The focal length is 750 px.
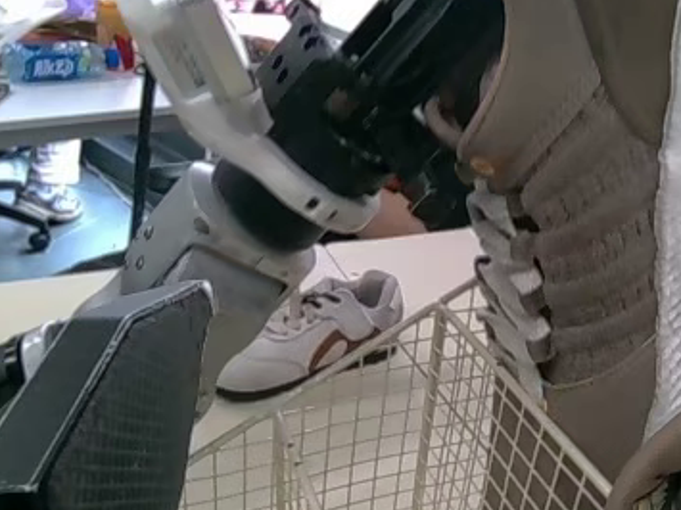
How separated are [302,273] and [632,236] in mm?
120

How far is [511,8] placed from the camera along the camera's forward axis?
0.655 ft

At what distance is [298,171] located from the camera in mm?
245

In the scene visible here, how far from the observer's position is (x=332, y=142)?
242mm

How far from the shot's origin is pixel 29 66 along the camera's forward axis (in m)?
1.340

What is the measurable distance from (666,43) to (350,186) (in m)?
0.107

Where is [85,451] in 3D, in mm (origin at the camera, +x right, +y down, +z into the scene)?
(-22, 17, 67)

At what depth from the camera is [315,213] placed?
9.81 inches

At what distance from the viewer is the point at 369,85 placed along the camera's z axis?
0.232m

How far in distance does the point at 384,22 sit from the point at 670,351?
5.24 inches

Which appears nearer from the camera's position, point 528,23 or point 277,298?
point 528,23

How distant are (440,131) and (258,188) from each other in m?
0.063

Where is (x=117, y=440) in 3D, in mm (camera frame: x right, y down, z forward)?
(-21, 18, 73)

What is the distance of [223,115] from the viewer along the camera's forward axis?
23.5 cm

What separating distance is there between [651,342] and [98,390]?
0.629 ft

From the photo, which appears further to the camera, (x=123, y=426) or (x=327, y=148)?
(x=327, y=148)

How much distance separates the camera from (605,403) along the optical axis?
232 millimetres

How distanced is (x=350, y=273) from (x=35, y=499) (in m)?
0.673

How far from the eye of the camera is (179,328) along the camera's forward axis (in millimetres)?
93

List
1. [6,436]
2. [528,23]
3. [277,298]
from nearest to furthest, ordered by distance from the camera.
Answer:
1. [6,436]
2. [528,23]
3. [277,298]

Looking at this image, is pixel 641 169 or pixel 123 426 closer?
pixel 123 426

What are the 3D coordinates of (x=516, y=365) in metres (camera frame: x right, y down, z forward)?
(0.061, 0.038, 0.253)

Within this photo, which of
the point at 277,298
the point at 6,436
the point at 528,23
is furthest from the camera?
the point at 277,298
